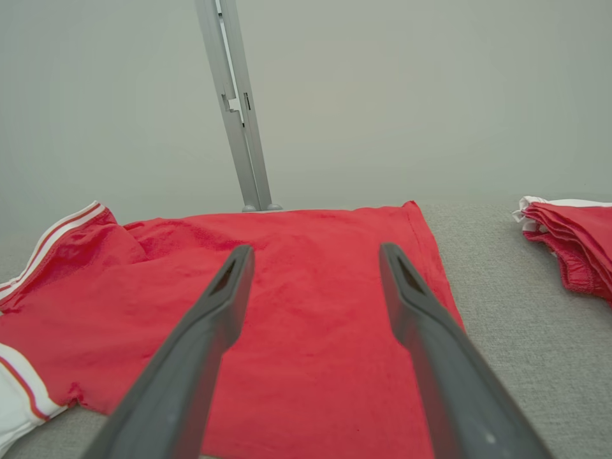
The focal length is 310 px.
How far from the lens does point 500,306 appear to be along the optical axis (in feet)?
0.822

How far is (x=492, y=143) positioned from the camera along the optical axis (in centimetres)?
66.4

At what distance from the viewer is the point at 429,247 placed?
321mm

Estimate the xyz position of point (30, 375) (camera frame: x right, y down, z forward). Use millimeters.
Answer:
(-213, 113, 234)

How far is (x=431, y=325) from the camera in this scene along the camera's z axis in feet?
0.249

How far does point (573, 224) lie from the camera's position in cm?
26.4

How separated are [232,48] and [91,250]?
1.620 feet

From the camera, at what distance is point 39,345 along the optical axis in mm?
258

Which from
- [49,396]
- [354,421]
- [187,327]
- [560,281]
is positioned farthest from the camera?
[560,281]

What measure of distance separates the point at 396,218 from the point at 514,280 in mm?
145

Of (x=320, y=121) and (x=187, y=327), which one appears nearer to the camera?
(x=187, y=327)

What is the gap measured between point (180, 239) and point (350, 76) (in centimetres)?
47.9

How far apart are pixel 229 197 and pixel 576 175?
797mm

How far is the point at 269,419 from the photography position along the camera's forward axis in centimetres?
19.2

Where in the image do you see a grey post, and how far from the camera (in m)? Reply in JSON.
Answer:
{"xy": [238, 114], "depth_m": 0.693}

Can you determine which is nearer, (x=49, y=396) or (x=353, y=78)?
(x=49, y=396)

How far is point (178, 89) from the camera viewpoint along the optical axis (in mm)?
679

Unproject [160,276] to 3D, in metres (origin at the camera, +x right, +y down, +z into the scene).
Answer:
(-0.143, 0.047, 0.307)

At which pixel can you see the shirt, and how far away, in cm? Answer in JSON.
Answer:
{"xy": [311, 305], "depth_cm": 26.6}
